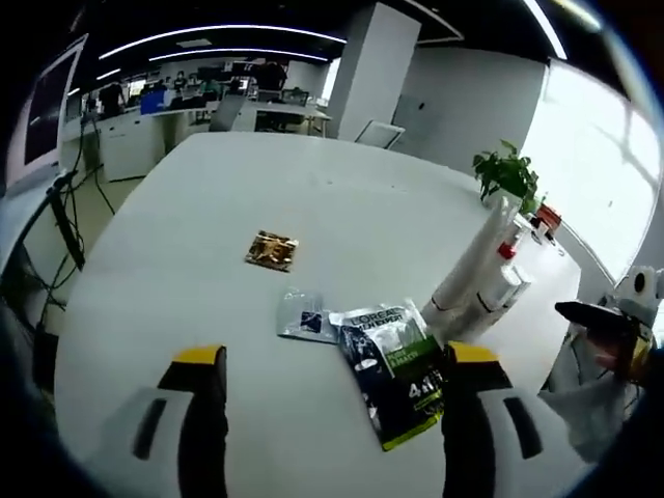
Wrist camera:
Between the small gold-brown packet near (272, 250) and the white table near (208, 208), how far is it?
16.5 cm.
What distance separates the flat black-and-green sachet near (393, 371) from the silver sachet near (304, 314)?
11.4 cm.
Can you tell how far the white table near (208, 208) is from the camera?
34.0 cm.
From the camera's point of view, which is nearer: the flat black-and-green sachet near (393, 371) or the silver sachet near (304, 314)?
The flat black-and-green sachet.
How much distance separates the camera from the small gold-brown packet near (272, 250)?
29.7 cm.
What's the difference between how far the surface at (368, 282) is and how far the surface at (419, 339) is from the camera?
6.3 cm.
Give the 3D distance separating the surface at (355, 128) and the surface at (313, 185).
255.8 cm.
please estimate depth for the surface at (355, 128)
259.1 cm.
